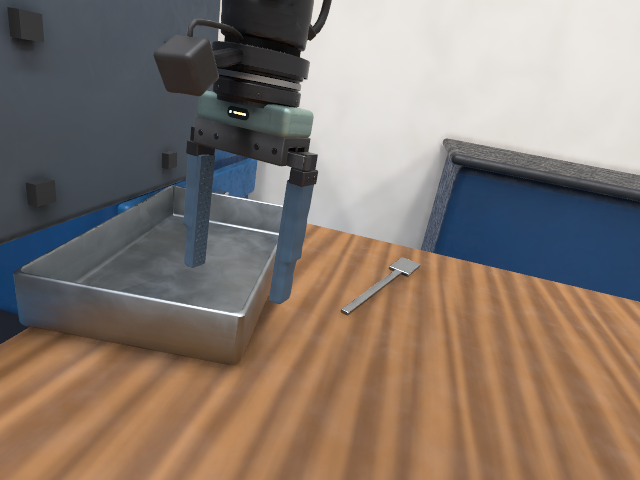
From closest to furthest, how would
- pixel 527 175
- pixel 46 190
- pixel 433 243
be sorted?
pixel 46 190, pixel 527 175, pixel 433 243

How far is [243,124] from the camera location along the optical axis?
0.945 ft

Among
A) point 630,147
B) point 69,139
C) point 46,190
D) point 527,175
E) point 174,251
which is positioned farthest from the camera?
point 630,147

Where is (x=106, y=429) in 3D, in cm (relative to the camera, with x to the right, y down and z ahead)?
(-21.8, 19.3, 41.3)

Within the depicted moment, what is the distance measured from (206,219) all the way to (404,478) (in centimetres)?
32.9

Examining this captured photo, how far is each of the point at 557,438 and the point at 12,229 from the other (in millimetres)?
738

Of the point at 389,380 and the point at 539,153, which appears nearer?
the point at 389,380

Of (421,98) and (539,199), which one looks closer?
(539,199)

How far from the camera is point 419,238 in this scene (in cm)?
285.6

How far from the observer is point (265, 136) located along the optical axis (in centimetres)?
28.3

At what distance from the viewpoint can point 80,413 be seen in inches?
16.74

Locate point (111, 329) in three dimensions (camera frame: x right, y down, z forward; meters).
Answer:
(-0.269, 0.115, 0.521)

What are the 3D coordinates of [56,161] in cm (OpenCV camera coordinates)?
(-36.4, -10.8, 55.9)

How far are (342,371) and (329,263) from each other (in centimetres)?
34.8

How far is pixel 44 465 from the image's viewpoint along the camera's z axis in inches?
14.49

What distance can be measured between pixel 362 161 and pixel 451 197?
90.6 cm

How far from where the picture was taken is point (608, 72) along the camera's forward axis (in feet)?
7.532

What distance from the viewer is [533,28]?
230.8 cm

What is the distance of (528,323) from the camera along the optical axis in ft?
2.541

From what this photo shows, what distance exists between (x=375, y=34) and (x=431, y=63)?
1.277ft

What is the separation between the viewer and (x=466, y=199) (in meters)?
1.971

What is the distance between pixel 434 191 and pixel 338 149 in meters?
0.711

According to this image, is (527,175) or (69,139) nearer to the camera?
(69,139)
